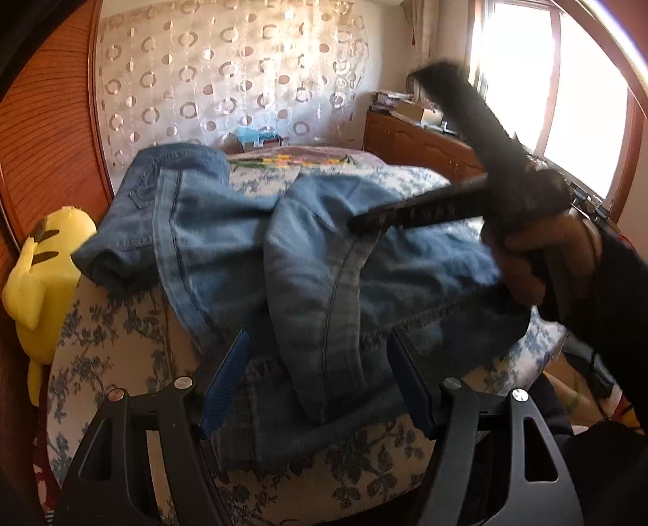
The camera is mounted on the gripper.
What's the front-to-back distance from the bed @ (113, 347) to the curtain @ (227, 73), relative to the camera? A rough figure will do. Reply in plain English.
=> Estimated 45 inches.
Range to the blue jeans @ (251, 242)? A rough figure will do. Reply in plain English.
=> It's about 7 inches away.
please estimate depth for the point at (399, 104)
A rough figure will do. Reply in plain English.
=> 63 inches from the camera.
Quick one: depth of the point at (299, 130)? A rough figure will do. Reply in plain English.
=> 72 inches from the camera.
I'm trying to figure out if the point at (169, 339) or the point at (158, 172) is closer to the camera. Which? Reply in plain English.
=> The point at (169, 339), I think.
i need the depth for the point at (341, 128)
A rough figure will do. Reply in plain English.
=> Estimated at 76 inches.
